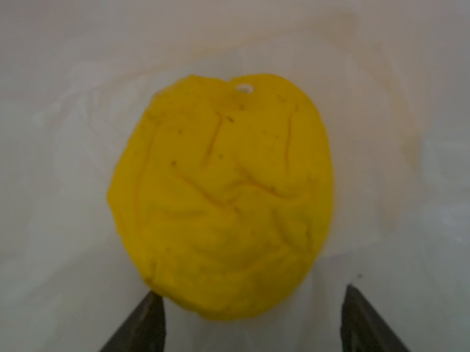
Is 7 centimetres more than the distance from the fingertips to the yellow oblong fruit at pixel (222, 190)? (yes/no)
yes
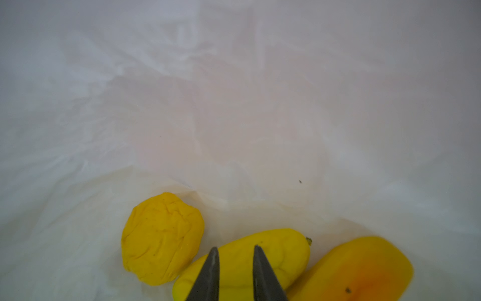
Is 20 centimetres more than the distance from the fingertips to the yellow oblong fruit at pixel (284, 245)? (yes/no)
yes
